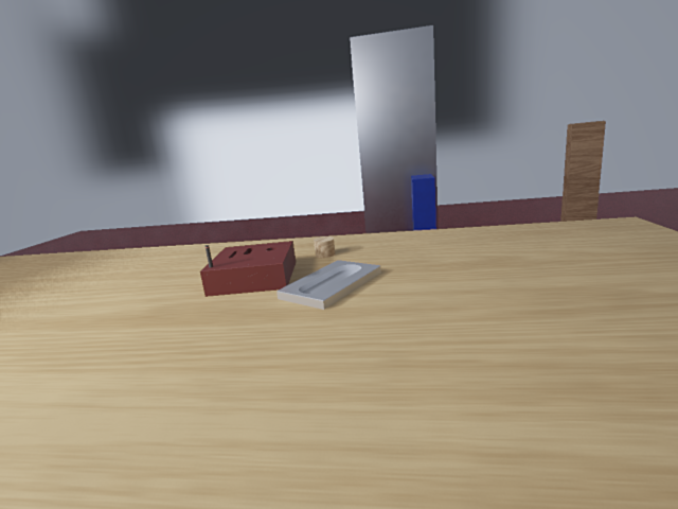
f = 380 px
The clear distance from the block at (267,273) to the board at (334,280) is 0.010m.
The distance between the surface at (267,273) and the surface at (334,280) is 0.068m.
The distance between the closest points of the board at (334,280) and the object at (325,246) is 0.043m.
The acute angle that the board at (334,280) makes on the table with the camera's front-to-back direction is 38°.
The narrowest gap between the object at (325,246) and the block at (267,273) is 0.028m.
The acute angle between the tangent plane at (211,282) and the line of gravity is 0°.
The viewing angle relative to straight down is 73°.
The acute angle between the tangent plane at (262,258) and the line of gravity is 90°.
